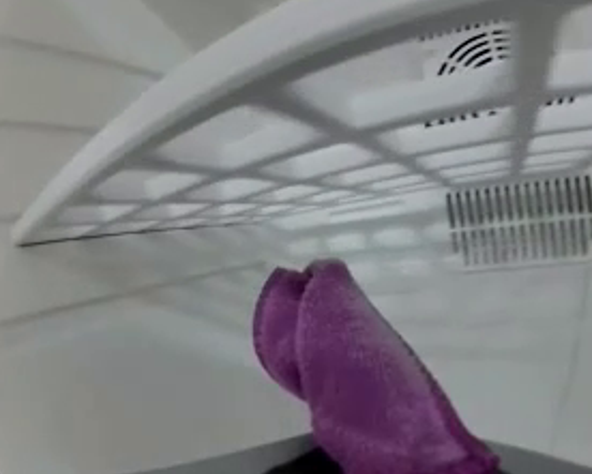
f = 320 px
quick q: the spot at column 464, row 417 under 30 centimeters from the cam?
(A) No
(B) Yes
(B)
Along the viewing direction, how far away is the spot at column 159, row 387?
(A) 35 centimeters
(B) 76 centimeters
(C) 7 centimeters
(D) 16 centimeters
(D)
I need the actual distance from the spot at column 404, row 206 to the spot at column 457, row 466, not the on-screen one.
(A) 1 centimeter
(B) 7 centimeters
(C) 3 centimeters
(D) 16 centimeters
(D)
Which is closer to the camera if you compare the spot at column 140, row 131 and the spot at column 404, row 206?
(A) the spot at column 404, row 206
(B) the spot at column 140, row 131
(B)
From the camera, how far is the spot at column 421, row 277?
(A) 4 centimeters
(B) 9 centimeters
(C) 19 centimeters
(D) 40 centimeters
(C)
